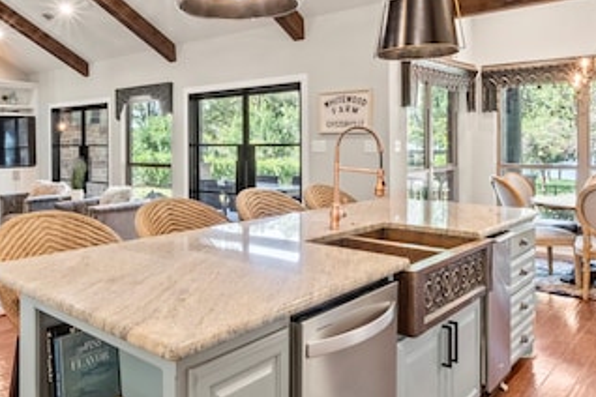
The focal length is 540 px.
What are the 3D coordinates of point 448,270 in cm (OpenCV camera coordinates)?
(55, 26, 227)

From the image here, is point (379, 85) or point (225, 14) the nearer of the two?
point (225, 14)

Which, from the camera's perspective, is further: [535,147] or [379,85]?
[535,147]

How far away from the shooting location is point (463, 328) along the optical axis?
2.57 metres

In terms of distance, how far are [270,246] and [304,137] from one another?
174 inches

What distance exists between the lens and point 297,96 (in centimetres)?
661

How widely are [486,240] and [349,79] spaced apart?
3726 millimetres

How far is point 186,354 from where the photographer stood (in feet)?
3.66

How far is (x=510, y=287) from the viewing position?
10.4 feet

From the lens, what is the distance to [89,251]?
1.88 meters

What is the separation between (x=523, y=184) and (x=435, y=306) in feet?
13.4

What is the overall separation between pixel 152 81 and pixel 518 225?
5918 millimetres

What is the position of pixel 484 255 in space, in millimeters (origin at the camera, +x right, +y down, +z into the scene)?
(795, 237, 2673)

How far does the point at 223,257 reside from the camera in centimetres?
192

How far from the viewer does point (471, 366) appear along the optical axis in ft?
8.96

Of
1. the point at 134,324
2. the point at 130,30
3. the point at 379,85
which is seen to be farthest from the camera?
the point at 130,30

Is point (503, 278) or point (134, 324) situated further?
point (503, 278)

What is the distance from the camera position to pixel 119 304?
1336 millimetres

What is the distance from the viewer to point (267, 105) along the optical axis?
690 centimetres

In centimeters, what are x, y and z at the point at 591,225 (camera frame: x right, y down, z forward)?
(229, 18, 500)

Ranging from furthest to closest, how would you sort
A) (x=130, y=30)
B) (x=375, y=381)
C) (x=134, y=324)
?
(x=130, y=30) > (x=375, y=381) > (x=134, y=324)

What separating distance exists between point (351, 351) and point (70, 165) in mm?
8824

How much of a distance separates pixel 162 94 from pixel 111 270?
6.43 m
